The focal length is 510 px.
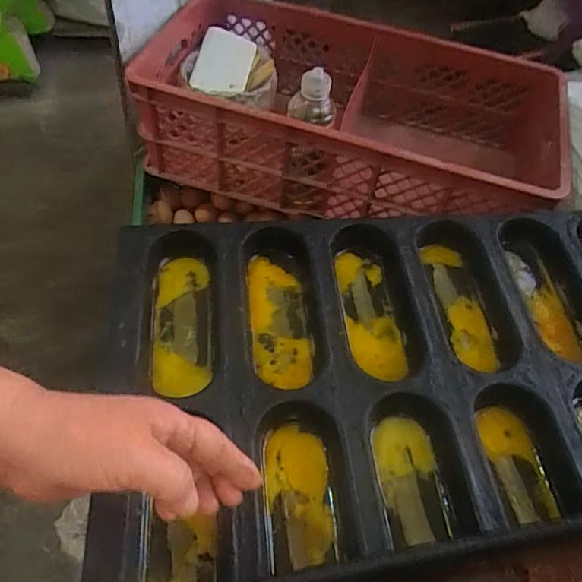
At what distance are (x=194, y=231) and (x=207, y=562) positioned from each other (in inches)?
11.91

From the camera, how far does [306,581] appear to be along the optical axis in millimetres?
316

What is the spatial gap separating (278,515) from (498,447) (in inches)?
8.24

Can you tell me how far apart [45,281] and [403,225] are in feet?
3.883

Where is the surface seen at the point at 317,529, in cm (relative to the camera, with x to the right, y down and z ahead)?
(2.2, 19.3, 41.7)

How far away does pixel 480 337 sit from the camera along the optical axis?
1.750 feet

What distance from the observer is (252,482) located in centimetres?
33.3

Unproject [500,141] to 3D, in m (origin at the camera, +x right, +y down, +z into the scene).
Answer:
(0.418, -0.298, 1.015)

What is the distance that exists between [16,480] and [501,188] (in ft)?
2.178

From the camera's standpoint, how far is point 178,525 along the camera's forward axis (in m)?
0.408

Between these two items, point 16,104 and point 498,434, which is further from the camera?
point 16,104

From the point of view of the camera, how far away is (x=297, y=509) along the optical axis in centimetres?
42.6

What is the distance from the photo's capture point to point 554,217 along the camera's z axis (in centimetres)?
59.1

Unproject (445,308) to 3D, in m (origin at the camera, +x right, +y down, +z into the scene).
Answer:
(0.167, 0.019, 0.554)

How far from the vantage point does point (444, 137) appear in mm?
1060

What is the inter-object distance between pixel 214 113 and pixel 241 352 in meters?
0.447

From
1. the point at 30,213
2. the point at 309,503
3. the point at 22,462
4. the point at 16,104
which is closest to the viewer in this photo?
the point at 22,462

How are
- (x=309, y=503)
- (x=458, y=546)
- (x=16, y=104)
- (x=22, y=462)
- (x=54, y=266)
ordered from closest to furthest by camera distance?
1. (x=22, y=462)
2. (x=458, y=546)
3. (x=309, y=503)
4. (x=54, y=266)
5. (x=16, y=104)

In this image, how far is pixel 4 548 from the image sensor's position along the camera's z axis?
3.448ft

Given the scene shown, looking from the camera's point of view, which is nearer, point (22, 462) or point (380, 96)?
point (22, 462)

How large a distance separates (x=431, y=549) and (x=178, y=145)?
71.4 centimetres

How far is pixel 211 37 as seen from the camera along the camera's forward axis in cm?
100.8

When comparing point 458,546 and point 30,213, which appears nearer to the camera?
point 458,546
